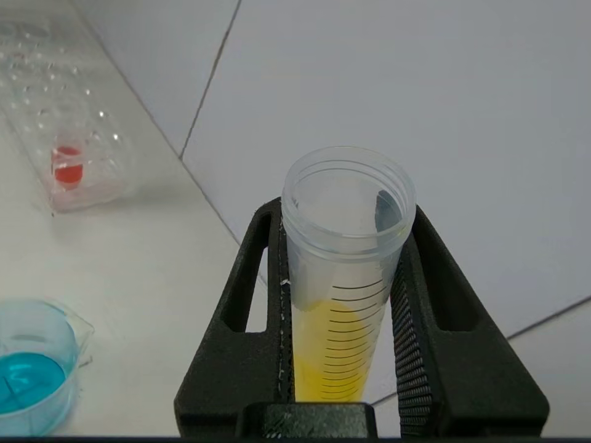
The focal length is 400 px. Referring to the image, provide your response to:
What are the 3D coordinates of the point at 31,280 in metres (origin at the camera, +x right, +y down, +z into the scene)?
(-0.248, 0.055, 0.378)

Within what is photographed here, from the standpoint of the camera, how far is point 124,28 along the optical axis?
1.859 feet

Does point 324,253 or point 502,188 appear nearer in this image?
point 324,253

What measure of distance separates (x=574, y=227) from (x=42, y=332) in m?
0.388

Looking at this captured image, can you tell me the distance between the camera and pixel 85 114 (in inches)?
20.75

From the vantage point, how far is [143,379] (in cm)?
37.0

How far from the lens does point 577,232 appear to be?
25.7cm

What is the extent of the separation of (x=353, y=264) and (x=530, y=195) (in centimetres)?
22.6

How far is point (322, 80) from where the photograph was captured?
363mm

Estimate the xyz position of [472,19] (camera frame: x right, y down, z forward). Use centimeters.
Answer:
(11.9, -13.6, 26.6)

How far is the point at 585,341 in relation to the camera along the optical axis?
26.9 centimetres

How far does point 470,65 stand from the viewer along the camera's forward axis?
10.82 inches

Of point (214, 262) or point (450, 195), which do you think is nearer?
point (450, 195)

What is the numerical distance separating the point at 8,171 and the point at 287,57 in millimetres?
321

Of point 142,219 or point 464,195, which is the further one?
point 142,219

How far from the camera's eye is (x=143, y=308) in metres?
0.411

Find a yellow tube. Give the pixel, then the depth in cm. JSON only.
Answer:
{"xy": [345, 270], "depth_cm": 10.1}

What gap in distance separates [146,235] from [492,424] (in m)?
0.449
